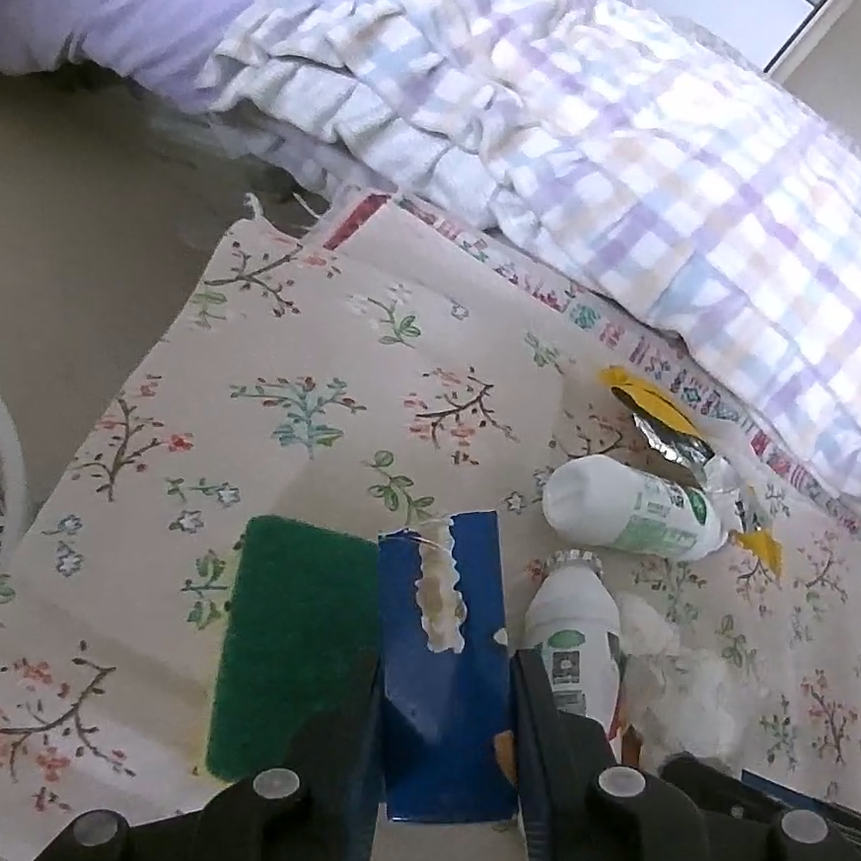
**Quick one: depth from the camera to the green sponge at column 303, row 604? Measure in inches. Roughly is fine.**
7

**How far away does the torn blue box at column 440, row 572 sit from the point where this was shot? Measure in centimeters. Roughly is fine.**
12

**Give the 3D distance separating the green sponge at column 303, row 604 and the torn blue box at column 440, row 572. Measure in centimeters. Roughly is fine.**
7

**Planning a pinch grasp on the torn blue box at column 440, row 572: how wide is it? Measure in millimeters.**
24

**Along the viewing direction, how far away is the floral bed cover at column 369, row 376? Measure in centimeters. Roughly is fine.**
28

